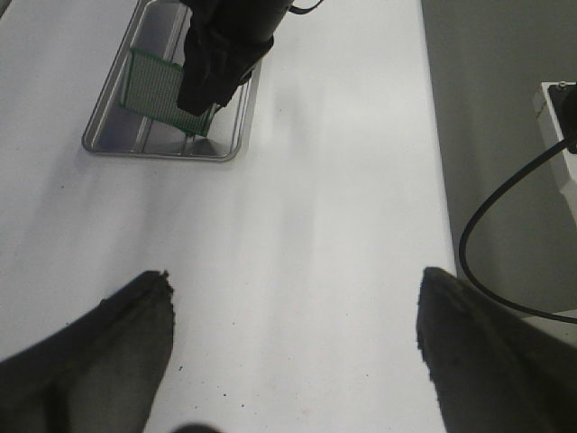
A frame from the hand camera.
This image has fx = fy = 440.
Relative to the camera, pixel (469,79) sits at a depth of 1.28 m.
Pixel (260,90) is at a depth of 0.45 m.
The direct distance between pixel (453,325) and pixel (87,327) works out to 0.07 m.
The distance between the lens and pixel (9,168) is 0.41 m.
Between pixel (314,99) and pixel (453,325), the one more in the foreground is pixel (453,325).
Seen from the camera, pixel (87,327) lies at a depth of 0.08 m.
